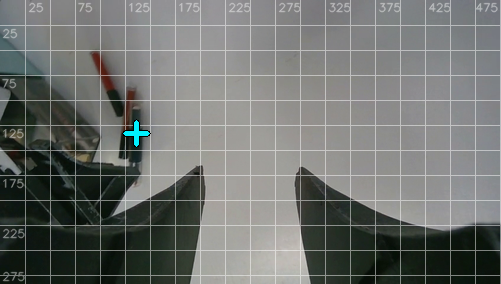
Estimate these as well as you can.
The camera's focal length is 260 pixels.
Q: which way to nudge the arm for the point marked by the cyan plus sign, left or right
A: The answer is left.
